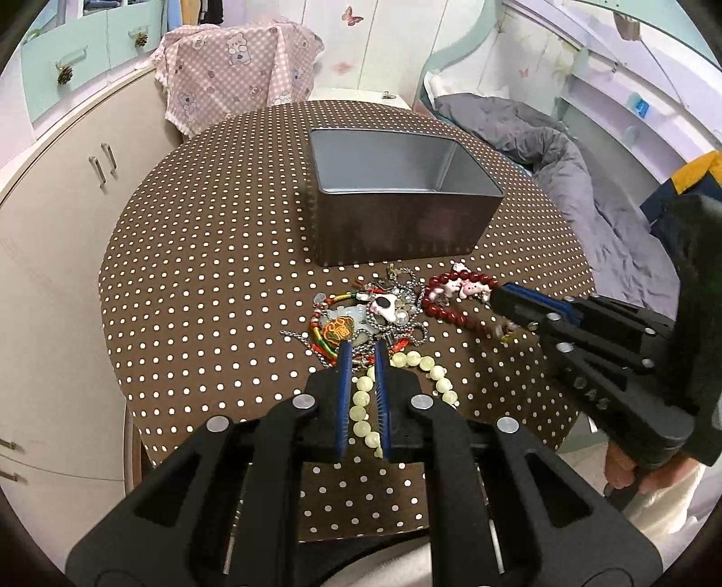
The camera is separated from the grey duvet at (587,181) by 71.2 centimetres.
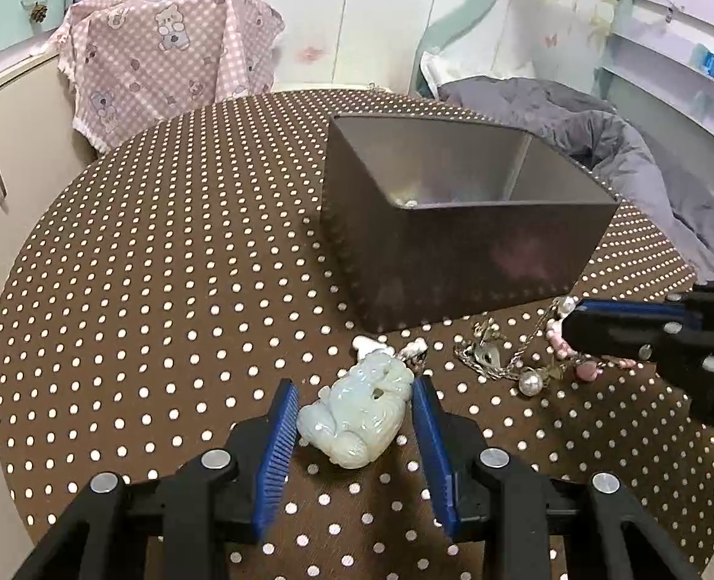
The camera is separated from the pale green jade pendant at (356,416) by 11.2 centimetres.
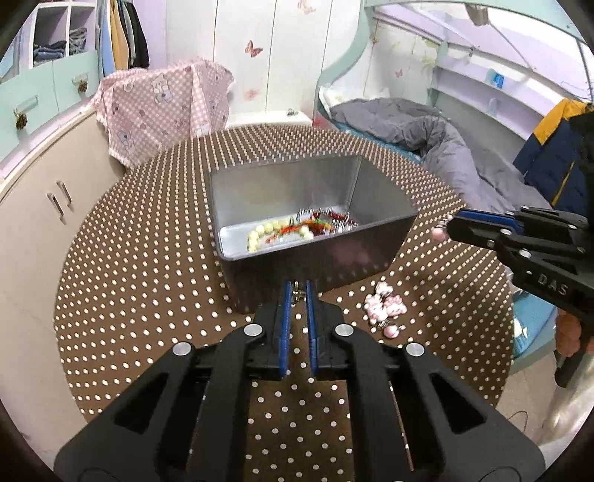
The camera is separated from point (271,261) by 12.3 centimetres.
